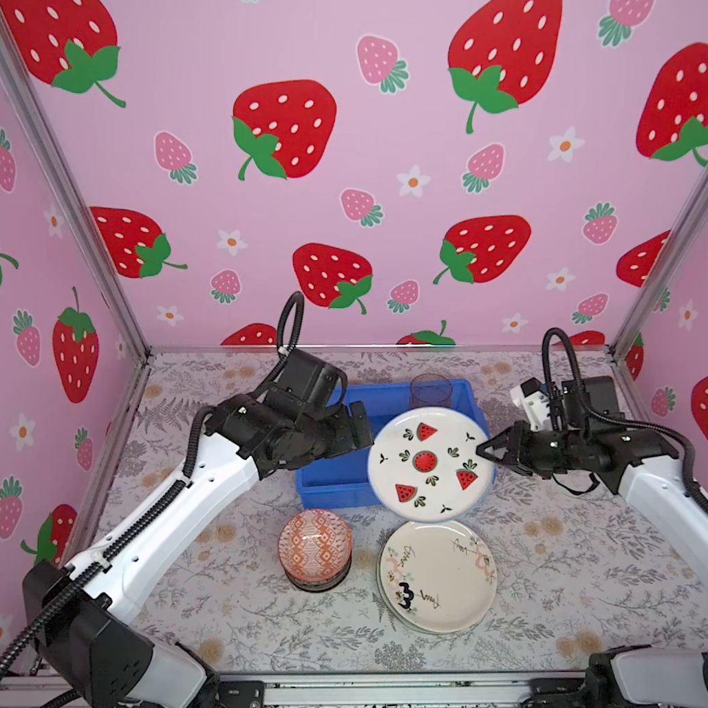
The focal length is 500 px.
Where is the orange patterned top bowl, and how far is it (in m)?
(315, 545), 0.847 m
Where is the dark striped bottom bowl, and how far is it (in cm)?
(310, 585), 79.2 cm
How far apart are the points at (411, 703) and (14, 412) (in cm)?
79.1
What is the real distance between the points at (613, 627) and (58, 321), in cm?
112.2
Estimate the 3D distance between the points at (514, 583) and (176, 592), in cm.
59.0
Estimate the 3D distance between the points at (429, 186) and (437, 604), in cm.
76.3
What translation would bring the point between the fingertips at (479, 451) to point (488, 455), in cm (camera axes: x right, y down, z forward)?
0.7, 0.5, -2.8
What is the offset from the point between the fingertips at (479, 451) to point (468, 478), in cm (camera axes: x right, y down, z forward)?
-2.2, 4.2, -2.1
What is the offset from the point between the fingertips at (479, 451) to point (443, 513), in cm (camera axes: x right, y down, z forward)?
-6.6, 9.2, -4.4
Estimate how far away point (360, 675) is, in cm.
79.2
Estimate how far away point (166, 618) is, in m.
0.84
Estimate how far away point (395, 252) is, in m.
1.08
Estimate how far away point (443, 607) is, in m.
0.83
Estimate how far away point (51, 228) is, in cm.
92.0
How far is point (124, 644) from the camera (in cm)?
42.6
